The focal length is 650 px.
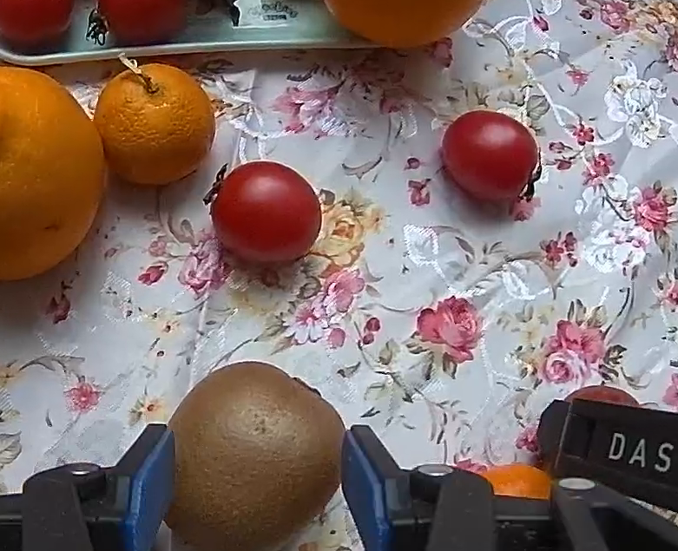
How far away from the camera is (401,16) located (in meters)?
0.217

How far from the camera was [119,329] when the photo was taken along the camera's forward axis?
207 millimetres

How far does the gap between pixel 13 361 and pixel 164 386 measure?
0.053 m

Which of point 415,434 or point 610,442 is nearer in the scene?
point 610,442

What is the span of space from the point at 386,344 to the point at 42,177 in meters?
0.126

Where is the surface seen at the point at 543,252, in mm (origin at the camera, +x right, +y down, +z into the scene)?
(81, -9, 248)

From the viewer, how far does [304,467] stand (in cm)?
16.8

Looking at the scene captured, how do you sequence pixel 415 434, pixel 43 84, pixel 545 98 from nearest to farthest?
pixel 43 84
pixel 415 434
pixel 545 98

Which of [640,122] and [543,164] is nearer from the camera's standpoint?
[543,164]

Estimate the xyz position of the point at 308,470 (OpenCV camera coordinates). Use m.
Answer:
(-0.008, 0.052, 0.169)

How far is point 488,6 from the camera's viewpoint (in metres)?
0.281

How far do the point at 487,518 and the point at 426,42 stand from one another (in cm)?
19.4

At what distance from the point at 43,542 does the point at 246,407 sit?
0.099 meters

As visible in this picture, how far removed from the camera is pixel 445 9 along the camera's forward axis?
0.215 meters

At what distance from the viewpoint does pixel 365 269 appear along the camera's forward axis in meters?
0.231

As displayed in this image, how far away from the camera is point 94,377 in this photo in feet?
0.657

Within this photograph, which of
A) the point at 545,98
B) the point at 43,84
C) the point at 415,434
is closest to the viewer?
the point at 43,84

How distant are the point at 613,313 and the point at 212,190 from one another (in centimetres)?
16.2

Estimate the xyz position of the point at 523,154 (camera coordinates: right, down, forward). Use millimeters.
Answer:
(69, -44, 231)

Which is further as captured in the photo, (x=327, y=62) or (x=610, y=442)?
(x=327, y=62)

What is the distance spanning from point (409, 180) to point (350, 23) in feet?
0.209

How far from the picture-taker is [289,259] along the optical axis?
21.4 centimetres

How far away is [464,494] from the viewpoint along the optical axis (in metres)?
0.098
